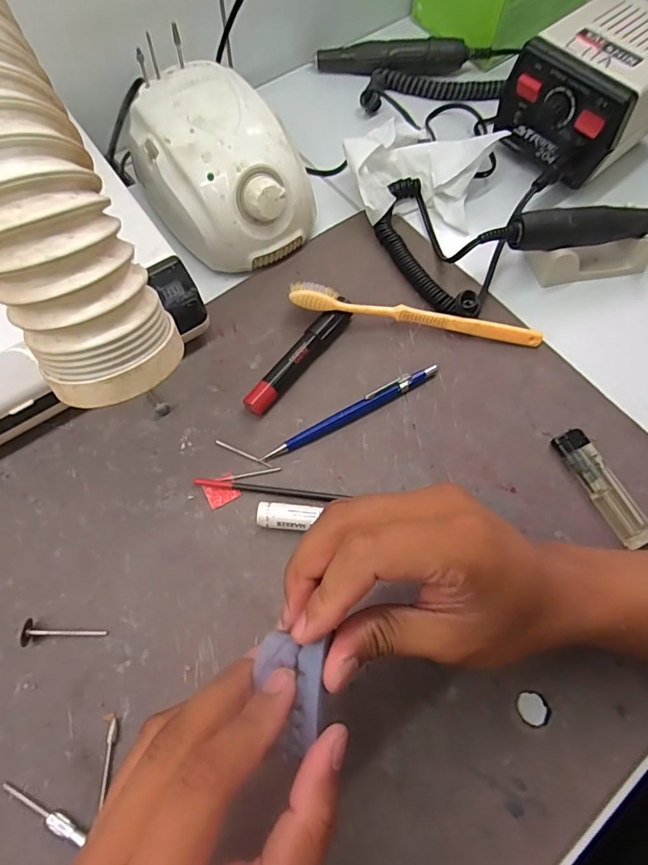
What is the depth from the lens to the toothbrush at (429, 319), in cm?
34.7
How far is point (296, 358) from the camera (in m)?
0.333
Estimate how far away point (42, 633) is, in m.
0.266
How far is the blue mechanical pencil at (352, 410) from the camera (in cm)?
32.7
